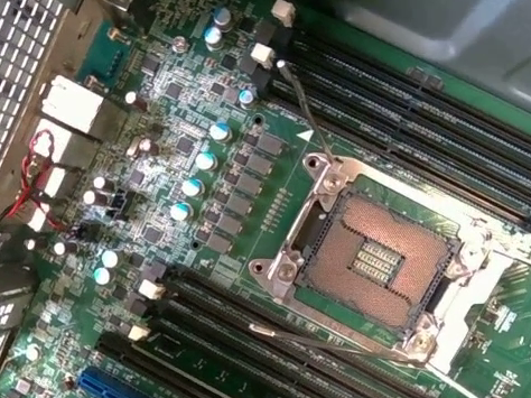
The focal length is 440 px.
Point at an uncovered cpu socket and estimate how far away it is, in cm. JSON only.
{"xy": [373, 253], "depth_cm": 20.7}
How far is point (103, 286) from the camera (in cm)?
22.1
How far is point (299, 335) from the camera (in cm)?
20.8
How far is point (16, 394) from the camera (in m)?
0.226
